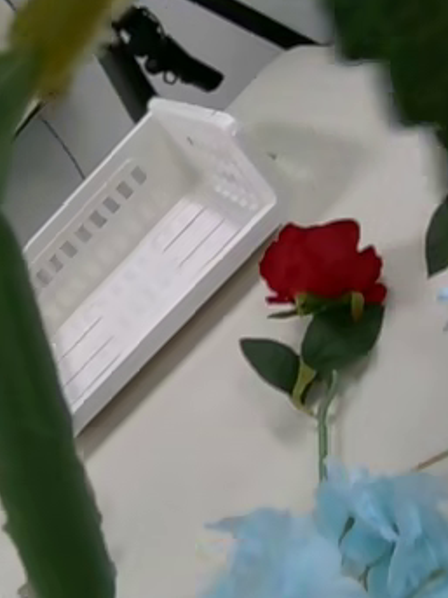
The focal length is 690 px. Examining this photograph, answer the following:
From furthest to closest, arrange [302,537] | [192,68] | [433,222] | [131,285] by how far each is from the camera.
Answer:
[192,68]
[131,285]
[433,222]
[302,537]

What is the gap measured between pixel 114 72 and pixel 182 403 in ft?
2.40

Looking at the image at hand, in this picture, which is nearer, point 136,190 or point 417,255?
point 417,255

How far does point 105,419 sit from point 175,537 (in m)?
0.20

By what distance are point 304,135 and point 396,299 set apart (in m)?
0.33

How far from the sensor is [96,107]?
219.7 centimetres

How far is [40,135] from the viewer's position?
2.15 metres

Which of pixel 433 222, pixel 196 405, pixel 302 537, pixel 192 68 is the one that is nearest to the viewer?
pixel 302 537

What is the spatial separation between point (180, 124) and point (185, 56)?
431 millimetres

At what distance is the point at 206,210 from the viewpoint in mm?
803

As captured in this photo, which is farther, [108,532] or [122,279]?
[122,279]

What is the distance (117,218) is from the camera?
0.85 metres

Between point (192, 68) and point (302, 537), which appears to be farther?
point (192, 68)

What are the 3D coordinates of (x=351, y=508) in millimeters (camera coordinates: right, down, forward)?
(59, 99, 327)

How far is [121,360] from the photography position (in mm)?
638

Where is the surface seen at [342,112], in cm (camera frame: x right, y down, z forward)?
(12.5, -20.0, 75.4)

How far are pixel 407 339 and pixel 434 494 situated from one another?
0.16 metres

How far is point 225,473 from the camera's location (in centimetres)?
50.8

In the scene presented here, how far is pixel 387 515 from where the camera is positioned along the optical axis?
326 mm

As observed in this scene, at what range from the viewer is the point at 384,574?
312 mm

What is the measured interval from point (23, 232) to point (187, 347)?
174.0 centimetres

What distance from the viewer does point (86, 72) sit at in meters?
2.14

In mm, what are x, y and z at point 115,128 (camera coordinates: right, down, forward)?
(-357, -561, 2245)
